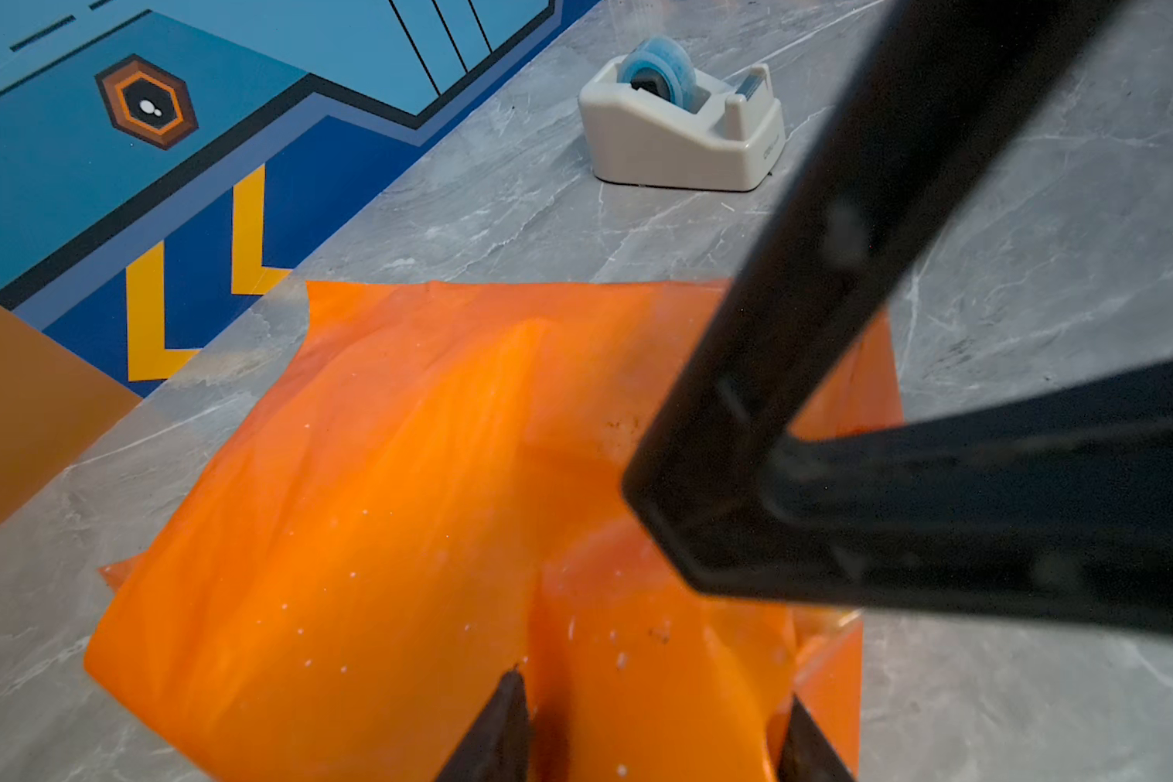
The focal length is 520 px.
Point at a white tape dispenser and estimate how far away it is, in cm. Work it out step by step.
Location: (679, 126)
Opposite edges: (579, 106), (783, 120)
Size in pixels = sqrt((783 - 579)**2 + (120 - 106)**2) = 204 px
True size ~ 12.0 cm
Depth = focal length * true size / size in pixels = 520 * 12.0 / 204 = 30.6 cm
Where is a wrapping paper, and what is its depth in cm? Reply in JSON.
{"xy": [371, 516], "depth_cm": 12.4}
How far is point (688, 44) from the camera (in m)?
0.429
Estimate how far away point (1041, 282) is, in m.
0.213
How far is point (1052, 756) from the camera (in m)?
0.132
